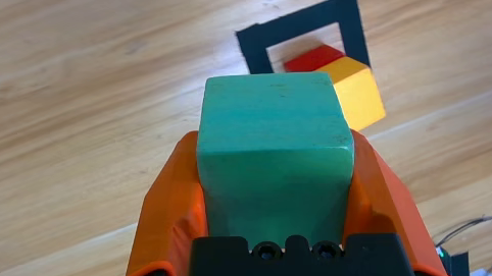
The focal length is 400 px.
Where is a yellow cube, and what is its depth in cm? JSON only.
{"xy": [358, 93], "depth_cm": 26.3}
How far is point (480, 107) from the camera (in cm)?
37.7
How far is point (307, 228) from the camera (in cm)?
11.9
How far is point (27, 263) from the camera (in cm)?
35.5
